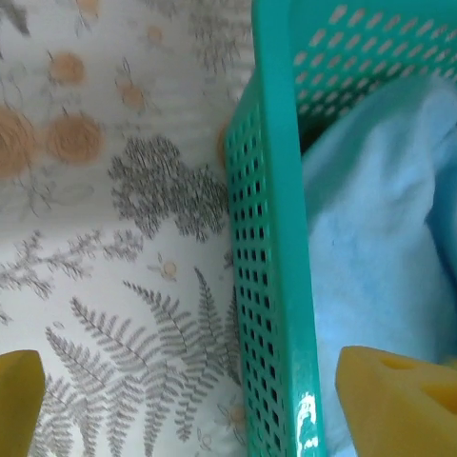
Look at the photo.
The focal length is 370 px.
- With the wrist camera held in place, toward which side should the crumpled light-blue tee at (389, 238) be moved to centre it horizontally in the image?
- Left
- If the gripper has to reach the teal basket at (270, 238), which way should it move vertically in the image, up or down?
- Up
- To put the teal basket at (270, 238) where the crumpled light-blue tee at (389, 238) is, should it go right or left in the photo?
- Right
